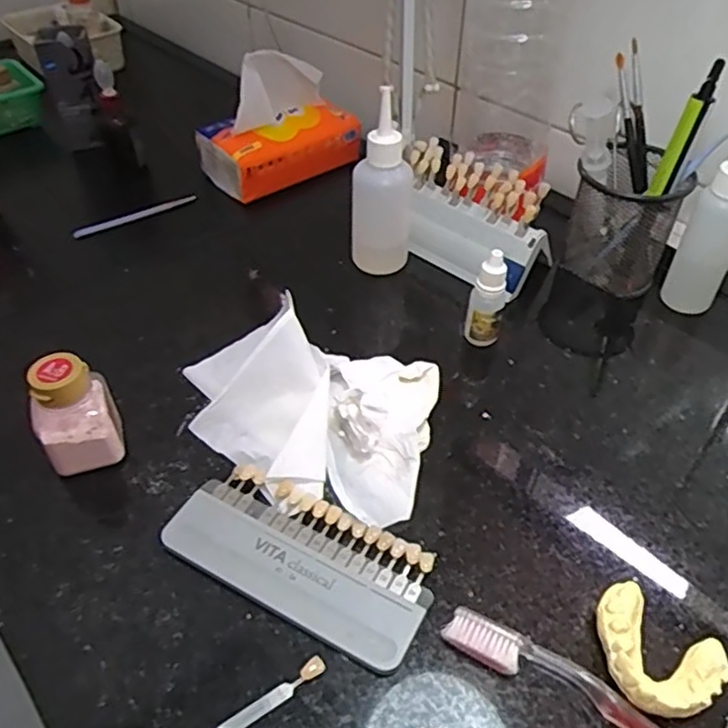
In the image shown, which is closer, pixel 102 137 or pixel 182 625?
pixel 182 625

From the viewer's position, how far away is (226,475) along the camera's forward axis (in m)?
0.391

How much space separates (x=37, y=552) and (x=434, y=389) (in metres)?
0.255

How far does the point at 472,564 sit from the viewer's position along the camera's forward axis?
0.356 meters

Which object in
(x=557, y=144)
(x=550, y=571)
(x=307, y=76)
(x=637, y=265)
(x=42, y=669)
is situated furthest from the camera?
(x=307, y=76)

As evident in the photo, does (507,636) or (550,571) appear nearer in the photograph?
(507,636)

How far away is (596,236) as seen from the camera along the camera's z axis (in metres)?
0.551

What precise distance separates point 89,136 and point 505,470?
2.402ft

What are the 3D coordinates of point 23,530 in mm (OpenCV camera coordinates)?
(-197, 96, 373)

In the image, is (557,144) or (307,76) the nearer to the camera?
(557,144)

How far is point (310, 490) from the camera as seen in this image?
0.381 metres

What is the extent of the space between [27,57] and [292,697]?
1.266 metres

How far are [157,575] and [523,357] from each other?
289 mm

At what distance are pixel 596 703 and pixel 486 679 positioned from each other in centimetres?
5.2

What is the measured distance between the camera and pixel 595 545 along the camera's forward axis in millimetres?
362

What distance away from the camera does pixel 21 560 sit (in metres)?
0.357

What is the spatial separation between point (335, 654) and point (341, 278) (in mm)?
310

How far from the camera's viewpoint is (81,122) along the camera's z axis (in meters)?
0.832

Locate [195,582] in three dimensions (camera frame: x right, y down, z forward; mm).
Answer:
(-91, 118, 346)

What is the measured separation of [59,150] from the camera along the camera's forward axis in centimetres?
89.4

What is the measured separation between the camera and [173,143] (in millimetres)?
842

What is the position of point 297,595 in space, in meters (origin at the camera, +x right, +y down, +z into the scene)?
(-0.035, 0.121, 0.336)

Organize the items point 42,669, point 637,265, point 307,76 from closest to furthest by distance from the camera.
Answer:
point 42,669 < point 637,265 < point 307,76
